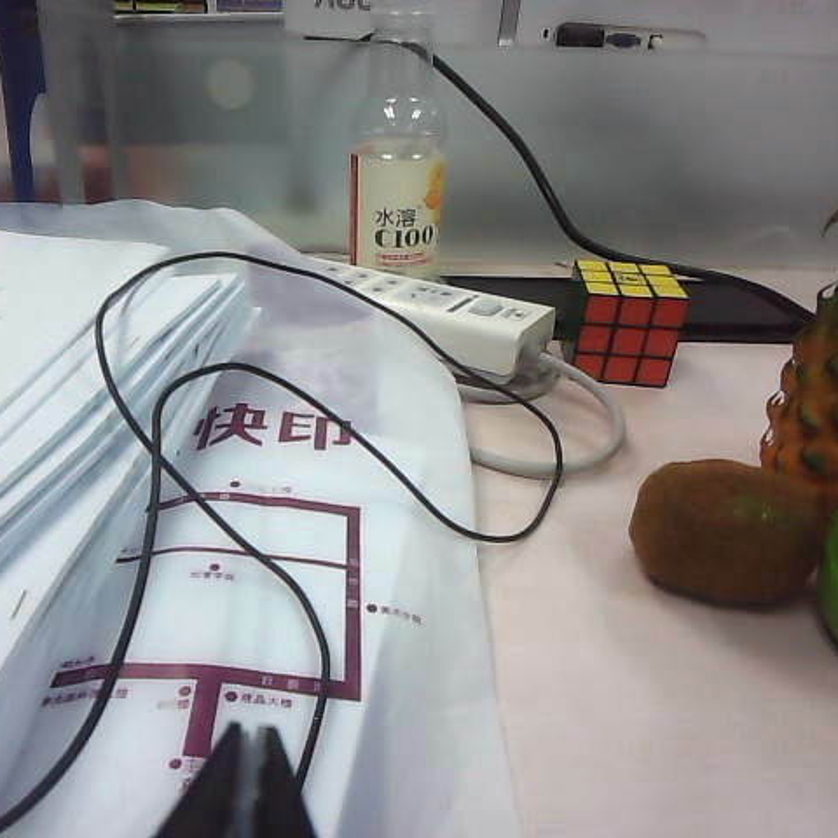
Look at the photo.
<question>If someone slid the power strip farther out on the gripper's same side, would it move left or right as seen by the camera? Format: JSON</question>
<answer>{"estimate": "right"}</answer>
<question>Compared with the power strip, which side edge of the frame is the coloured cube at x=625, y=309 farther from, right or left? Format: JSON</question>
<answer>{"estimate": "left"}</answer>
<question>If the right side of the image is trimmed away right up to the gripper, is the coloured cube at x=625, y=309 removed? Format: JSON</question>
<answer>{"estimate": "yes"}</answer>
